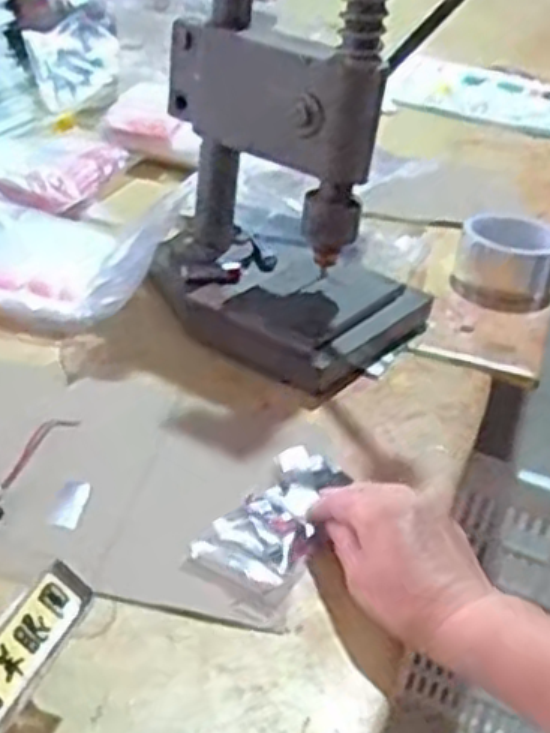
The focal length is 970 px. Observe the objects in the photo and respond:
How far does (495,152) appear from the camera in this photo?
1308 mm

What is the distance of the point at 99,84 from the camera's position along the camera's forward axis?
1317 millimetres

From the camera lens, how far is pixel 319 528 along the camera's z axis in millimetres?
576

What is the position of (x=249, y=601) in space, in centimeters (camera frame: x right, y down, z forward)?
(-1.4, 13.0, 52.6)

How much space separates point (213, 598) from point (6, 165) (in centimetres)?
61.1

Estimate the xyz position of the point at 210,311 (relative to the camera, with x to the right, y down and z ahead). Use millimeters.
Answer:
(-52, -43, 783)

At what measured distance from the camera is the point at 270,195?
962 millimetres

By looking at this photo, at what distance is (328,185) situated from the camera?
750 millimetres

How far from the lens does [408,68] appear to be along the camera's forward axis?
1.52 metres

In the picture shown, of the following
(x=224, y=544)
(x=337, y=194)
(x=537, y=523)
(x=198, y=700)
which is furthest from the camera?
(x=537, y=523)

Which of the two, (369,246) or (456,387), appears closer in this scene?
(456,387)

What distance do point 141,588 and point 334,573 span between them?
112 mm

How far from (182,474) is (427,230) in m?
0.50

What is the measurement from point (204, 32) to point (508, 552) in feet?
1.67

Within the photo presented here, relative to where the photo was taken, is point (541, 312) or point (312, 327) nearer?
point (312, 327)

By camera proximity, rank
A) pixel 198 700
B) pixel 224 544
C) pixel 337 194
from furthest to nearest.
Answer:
1. pixel 337 194
2. pixel 224 544
3. pixel 198 700

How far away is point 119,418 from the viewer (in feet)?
2.17

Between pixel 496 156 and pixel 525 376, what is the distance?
587mm

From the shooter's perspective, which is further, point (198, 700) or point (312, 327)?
point (312, 327)

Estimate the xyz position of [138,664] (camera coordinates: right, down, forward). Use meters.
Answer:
(-0.070, 0.153, 0.482)

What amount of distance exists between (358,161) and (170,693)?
431mm

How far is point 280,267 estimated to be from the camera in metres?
0.84

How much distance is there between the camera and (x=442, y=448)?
678 mm
